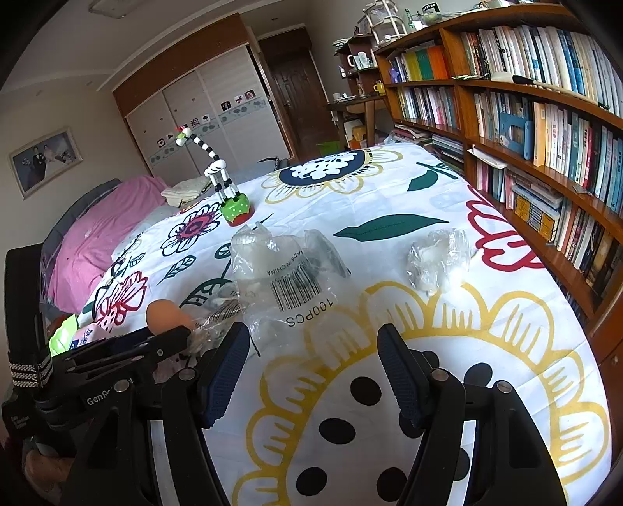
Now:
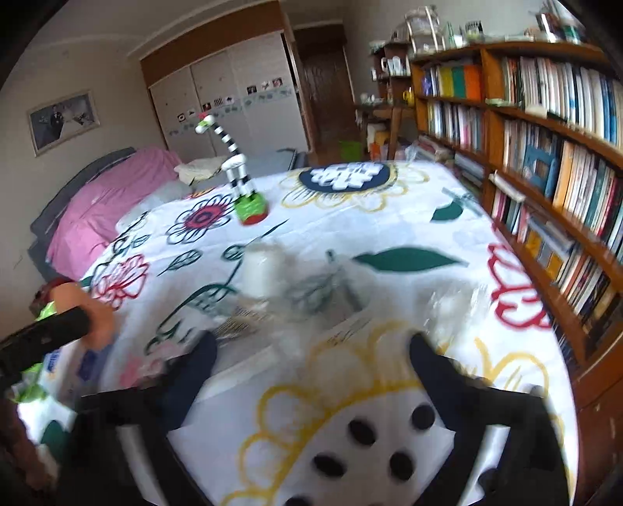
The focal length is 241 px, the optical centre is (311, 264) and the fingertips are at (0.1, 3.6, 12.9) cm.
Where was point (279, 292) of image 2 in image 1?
[269, 272]
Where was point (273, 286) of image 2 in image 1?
[263, 267]
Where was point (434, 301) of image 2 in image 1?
[414, 252]
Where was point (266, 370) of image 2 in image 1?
[264, 346]
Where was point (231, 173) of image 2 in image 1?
[214, 178]
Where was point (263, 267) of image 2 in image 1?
[252, 251]
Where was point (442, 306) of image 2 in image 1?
[423, 255]
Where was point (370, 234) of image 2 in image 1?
[350, 211]
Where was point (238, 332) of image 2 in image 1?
[233, 312]
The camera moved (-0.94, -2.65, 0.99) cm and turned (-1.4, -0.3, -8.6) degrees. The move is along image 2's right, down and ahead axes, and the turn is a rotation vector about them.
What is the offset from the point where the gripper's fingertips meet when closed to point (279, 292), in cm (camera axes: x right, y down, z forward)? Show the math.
Match in image 1: (269, 272)
Lens distortion: small
Corrected for the turn = (269, 272) rotated by (1.4, 0.3, 8.6) degrees = (270, 260)
Disparity in y = 260 - 292 = -32 px
Pixels from centre = 260 - 264 = -4 px
Depth = (focal length · move down - pixels from centre · move ahead) / disparity = (241 · (-2.65) - (-4) · 0.99) / (-32) = (-638.65 - (-3.96)) / (-32) = -634.69 / (-32) = 19.8 cm
Right of the camera = (x - centre x) · depth / focal length = (279 - 311) · 19.8 / 241 = -2.6 cm
Down from the camera = (y - centre y) · depth / focal length = (292 - 264) · 19.8 / 241 = 2.3 cm
Offset = (right, down, depth) - fingertips = (-2.6, 2.3, 19.8) - (0.1, 3.6, 12.9) = (-2.7, -1.3, 6.9) cm
Between the fingers? no
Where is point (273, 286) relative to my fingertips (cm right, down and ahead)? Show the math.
Match in image 1: (263, 267)
Lens distortion: small
Corrected for the turn = (263, 267) rotated by (1.4, 0.3, 8.6) degrees = (265, 254)
Disparity in y = 254 - 286 = -32 px
Pixels from centre = 254 - 264 = -10 px
Depth = (focal length · move down - pixels from centre · move ahead) / disparity = (241 · (-2.65) - (-10) · 0.99) / (-32) = (-638.65 - (-9.9)) / (-32) = -628.75 / (-32) = 19.6 cm
Right of the camera = (x - centre x) · depth / focal length = (273 - 311) · 19.6 / 241 = -3.1 cm
Down from the camera = (y - centre y) · depth / focal length = (286 - 264) · 19.6 / 241 = 1.8 cm
Offset = (right, down, depth) - fingertips = (-3.1, 1.8, 19.6) - (0.1, 3.6, 12.9) = (-3.2, -1.8, 6.7) cm
Between the fingers? no
